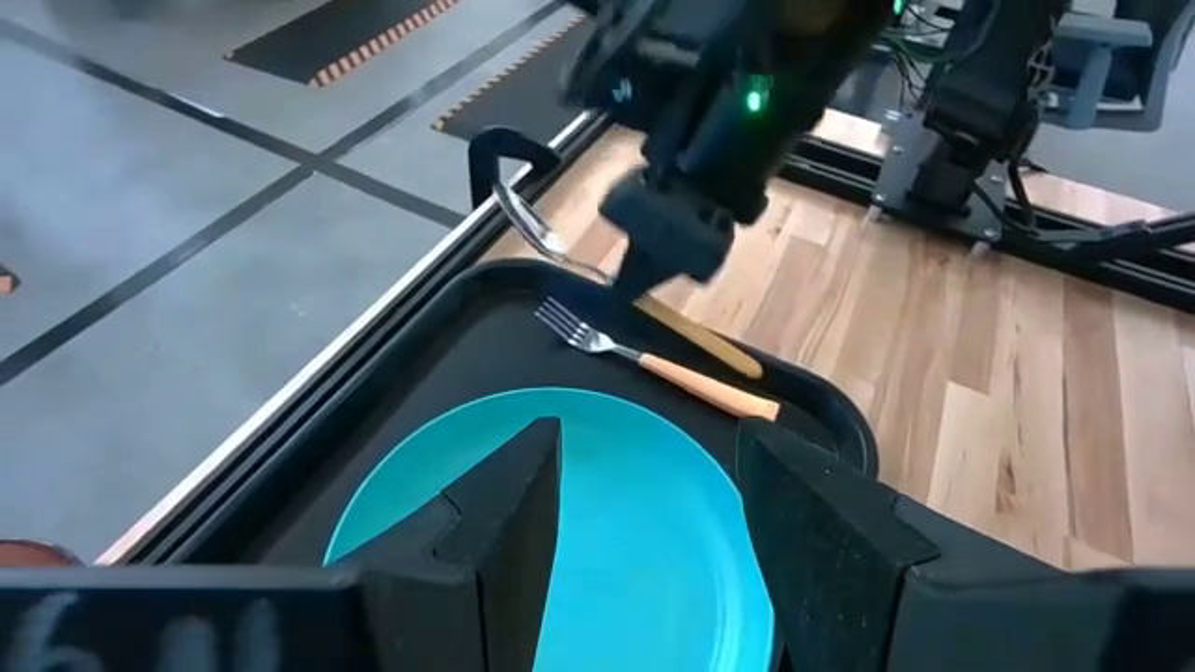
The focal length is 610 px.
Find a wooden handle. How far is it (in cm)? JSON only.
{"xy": [723, 394], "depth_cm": 45.6}
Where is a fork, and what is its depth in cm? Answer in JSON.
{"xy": [583, 336], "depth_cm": 49.6}
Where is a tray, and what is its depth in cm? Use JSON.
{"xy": [475, 348], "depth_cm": 48.3}
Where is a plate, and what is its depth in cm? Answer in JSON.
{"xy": [658, 594], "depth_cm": 36.6}
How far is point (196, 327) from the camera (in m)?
1.542
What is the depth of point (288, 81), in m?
2.339
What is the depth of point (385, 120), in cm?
221.6
